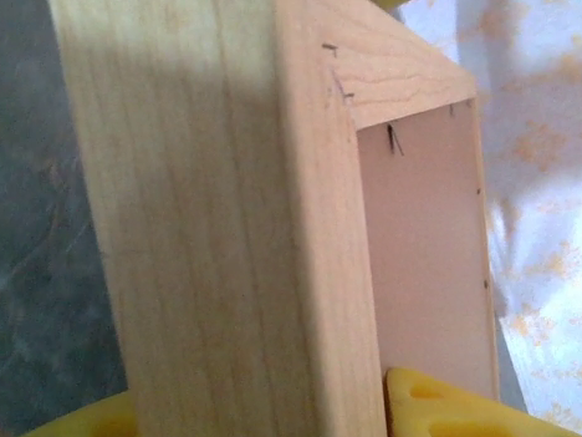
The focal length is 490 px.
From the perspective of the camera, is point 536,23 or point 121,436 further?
point 536,23

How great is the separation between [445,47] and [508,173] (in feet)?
0.523

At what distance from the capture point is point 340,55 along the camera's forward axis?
0.058 m

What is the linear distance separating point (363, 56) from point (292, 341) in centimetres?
4.2

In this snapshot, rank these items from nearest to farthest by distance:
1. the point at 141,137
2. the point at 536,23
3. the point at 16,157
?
1. the point at 141,137
2. the point at 16,157
3. the point at 536,23

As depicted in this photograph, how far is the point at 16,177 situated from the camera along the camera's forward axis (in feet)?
0.659

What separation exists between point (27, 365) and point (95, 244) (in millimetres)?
56

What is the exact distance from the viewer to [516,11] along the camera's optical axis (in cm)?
48.9

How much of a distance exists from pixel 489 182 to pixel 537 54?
0.487 feet

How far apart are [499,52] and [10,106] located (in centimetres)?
47.7

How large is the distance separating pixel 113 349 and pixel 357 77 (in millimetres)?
195

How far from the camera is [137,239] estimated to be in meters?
0.053

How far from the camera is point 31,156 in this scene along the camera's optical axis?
0.680 ft

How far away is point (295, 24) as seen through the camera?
4.6 cm

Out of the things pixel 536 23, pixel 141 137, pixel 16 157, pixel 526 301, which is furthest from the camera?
pixel 526 301

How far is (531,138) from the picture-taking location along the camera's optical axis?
0.524 m

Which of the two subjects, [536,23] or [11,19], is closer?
[11,19]

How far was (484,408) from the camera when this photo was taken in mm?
70

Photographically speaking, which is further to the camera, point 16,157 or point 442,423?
point 16,157

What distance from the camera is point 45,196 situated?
0.209 metres

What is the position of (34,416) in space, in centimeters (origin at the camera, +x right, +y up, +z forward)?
(-10.0, -7.7, 19.1)

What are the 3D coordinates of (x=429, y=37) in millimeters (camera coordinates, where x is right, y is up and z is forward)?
(157, 205, 542)

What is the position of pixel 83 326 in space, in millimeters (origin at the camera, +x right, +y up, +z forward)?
(-89, -47, 212)
